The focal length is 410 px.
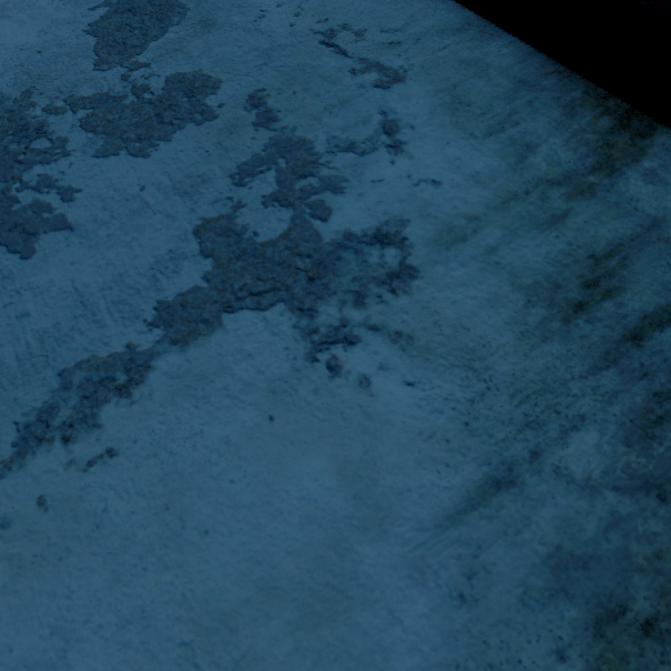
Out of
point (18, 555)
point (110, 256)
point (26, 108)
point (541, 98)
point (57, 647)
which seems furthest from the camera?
point (26, 108)

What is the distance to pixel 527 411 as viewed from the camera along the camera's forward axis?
20.3 inches

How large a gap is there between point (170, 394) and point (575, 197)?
684 millimetres

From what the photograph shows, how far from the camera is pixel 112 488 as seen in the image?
488 mm

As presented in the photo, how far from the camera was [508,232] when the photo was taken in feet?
2.12

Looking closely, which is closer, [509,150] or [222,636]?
[222,636]

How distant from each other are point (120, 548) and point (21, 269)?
0.48m

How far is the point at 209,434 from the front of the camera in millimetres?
515

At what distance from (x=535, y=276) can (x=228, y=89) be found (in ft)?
2.30

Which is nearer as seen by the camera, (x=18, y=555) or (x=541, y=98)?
(x=18, y=555)

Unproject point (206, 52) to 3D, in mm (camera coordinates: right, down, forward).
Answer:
(-288, -630, 911)

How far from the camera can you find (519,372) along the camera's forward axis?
54cm

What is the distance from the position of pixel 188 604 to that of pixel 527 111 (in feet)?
3.05

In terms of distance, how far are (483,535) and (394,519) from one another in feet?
0.32

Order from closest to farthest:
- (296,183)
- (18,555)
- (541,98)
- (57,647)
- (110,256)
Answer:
(57,647) < (18,555) < (110,256) < (296,183) < (541,98)

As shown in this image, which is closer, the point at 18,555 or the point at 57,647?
the point at 57,647

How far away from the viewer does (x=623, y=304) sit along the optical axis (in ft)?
1.90

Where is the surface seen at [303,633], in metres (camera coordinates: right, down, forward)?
(-0.03, 0.30, 0.42)

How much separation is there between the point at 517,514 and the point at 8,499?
600 mm

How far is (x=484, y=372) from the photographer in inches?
21.3

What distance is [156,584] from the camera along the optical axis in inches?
17.4

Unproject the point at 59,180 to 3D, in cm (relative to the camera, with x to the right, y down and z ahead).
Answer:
(-51, -28, 74)

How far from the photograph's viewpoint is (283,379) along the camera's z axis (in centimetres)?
55
